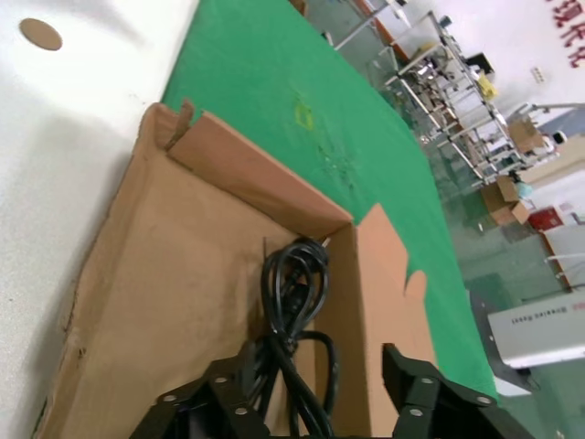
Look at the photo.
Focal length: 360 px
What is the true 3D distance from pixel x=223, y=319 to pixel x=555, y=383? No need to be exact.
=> Approximately 444 centimeters
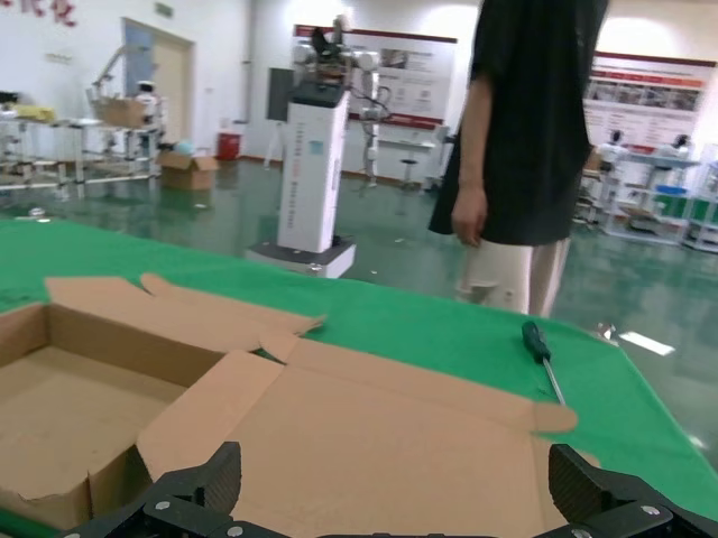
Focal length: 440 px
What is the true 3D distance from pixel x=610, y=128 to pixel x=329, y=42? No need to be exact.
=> Approximately 497 centimeters
